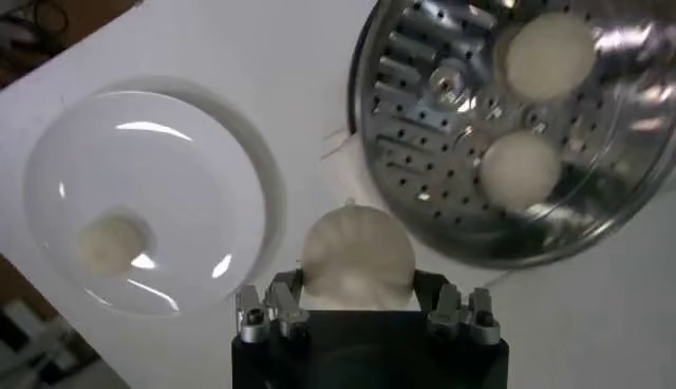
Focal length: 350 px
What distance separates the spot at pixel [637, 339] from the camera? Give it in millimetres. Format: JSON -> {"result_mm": 478}
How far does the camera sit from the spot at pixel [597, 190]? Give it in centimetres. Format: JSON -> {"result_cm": 34.9}
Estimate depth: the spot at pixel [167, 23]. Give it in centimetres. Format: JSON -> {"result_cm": 43.7}
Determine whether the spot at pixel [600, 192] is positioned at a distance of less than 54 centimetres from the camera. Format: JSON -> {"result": true}
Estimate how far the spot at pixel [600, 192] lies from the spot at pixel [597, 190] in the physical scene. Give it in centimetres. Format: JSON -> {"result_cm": 0.5}
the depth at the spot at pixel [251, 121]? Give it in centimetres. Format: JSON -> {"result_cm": 47.5}
